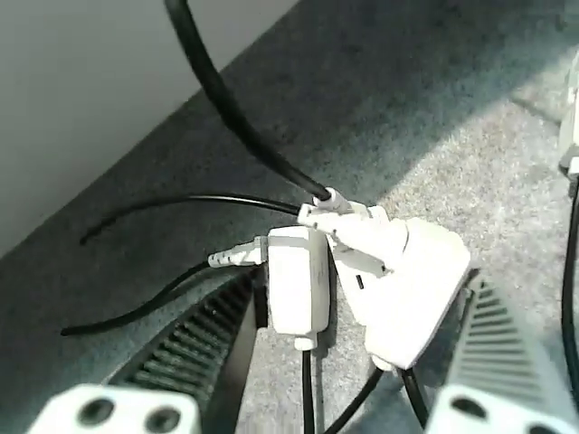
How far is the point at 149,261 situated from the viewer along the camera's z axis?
0.791 ft

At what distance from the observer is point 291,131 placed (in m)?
0.215

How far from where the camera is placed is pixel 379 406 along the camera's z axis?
0.175 m

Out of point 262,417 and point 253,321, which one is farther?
point 262,417

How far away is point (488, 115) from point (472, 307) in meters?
0.105

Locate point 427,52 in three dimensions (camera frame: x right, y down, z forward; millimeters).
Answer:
(65, -77, 192)

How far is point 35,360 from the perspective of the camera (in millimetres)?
266

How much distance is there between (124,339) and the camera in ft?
0.786

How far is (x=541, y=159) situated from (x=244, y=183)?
13.9 cm

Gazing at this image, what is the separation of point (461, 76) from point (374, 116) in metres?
0.041

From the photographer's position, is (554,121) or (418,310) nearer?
(418,310)

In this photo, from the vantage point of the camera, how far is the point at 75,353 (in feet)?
0.830

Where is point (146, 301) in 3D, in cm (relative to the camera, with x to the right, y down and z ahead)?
(-8.3, 4.8, 23.7)

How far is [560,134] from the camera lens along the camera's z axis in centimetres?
16.5

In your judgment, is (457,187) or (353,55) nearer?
(457,187)

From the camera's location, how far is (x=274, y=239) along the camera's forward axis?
0.178 metres

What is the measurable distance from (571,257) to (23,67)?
0.251 metres

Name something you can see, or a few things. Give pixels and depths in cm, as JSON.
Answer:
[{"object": "small plug", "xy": [295, 279], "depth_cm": 17.3}]
